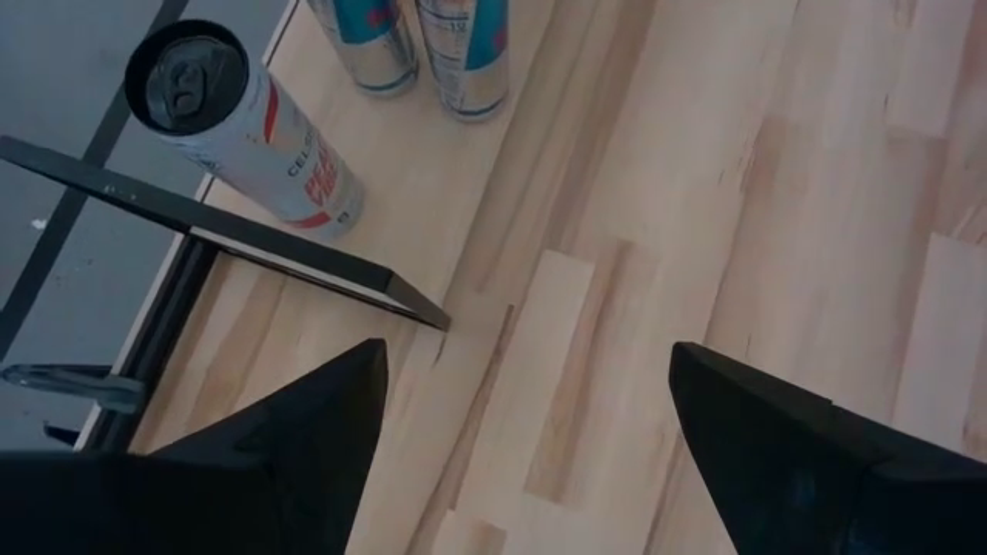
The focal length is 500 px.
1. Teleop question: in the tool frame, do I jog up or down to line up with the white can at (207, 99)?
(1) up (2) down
1
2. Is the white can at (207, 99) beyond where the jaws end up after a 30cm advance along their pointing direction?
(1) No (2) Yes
1
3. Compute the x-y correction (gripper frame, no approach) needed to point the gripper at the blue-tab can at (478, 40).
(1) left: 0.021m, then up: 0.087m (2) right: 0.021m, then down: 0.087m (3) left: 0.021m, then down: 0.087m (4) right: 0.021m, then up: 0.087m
1
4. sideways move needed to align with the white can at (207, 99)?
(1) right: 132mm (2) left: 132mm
2
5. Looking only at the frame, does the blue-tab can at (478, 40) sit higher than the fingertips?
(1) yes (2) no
1
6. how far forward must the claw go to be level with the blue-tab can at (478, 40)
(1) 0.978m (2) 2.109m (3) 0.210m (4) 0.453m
3
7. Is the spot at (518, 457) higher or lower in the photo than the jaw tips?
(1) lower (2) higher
1
